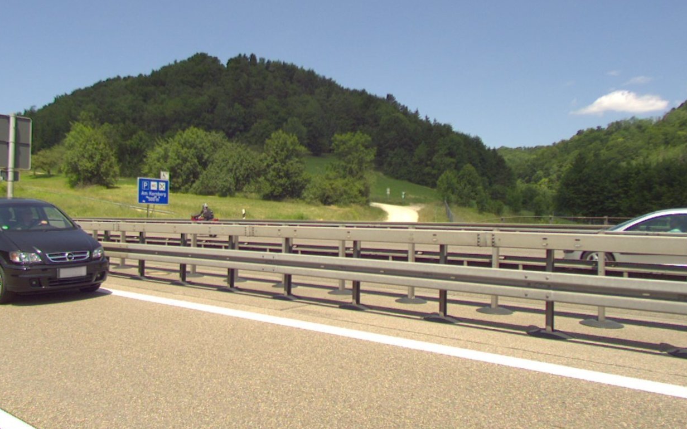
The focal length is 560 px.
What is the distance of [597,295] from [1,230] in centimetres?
891

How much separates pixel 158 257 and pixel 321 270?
3832 millimetres

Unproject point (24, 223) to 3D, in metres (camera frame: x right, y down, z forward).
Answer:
(-6.08, 0.18, 9.96)

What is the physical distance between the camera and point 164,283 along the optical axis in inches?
432

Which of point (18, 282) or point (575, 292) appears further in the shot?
point (18, 282)

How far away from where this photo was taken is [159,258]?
33.4 feet

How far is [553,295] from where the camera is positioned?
6292mm

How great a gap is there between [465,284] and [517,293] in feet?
2.04

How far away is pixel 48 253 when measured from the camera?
8469 mm

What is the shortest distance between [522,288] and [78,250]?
271 inches

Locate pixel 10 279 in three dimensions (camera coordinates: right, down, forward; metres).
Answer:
(-5.11, 0.98, 8.01)

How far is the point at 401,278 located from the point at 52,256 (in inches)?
217

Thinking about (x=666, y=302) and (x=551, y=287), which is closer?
(x=666, y=302)

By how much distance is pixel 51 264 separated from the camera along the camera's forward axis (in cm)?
841

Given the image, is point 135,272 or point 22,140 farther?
point 22,140

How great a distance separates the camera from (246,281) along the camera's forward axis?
11606 mm

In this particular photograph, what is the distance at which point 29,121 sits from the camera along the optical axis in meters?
16.5

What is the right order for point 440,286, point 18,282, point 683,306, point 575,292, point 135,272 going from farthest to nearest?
point 135,272, point 18,282, point 440,286, point 575,292, point 683,306

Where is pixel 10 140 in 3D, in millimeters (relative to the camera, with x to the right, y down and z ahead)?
(-10186, -2199, 15873)

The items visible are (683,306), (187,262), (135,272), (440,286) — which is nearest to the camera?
(683,306)

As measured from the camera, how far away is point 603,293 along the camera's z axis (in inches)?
240

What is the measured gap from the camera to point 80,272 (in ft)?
28.8

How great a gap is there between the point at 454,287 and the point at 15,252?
666 centimetres
